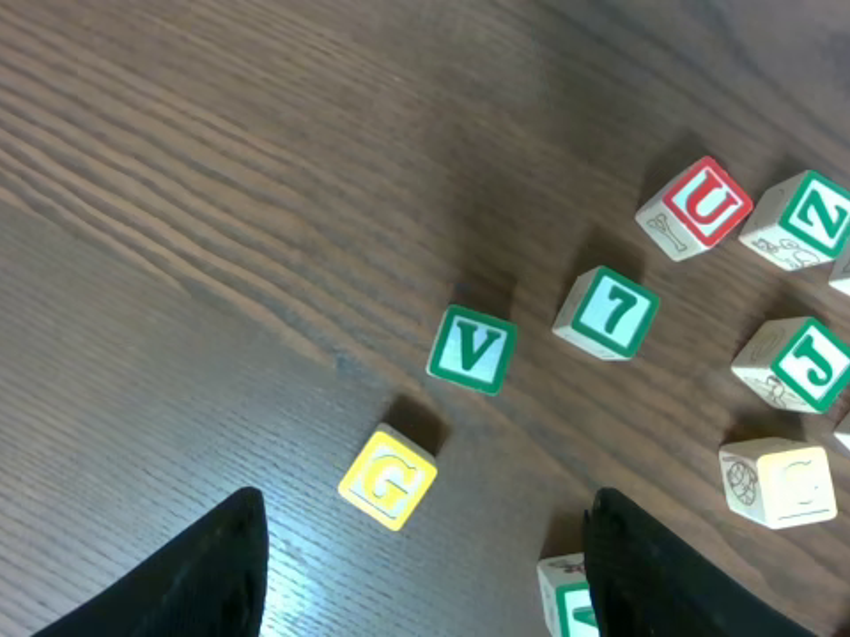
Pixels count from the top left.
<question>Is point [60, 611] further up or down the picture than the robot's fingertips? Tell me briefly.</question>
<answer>Point [60, 611] is further down in the picture.</answer>
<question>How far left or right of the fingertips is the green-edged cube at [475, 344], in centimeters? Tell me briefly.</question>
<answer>Close to 2.2cm right.</answer>
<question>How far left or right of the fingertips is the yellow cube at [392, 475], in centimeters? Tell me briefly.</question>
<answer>Close to 1.1cm left.</answer>
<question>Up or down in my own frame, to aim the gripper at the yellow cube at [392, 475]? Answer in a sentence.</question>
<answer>Shift down.</answer>
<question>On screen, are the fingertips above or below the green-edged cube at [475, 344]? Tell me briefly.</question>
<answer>The fingertips appear below the green-edged cube at [475, 344] in the photo.</answer>
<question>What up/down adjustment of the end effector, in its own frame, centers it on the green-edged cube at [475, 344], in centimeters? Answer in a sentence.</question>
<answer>It's 4.0cm down in the gripper's frame.</answer>
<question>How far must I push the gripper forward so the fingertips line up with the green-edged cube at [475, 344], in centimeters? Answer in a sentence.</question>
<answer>The green-edged cube at [475, 344] is 13.4cm ahead.</answer>
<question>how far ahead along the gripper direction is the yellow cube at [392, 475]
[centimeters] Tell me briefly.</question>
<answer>The yellow cube at [392, 475]: 10.7cm.</answer>
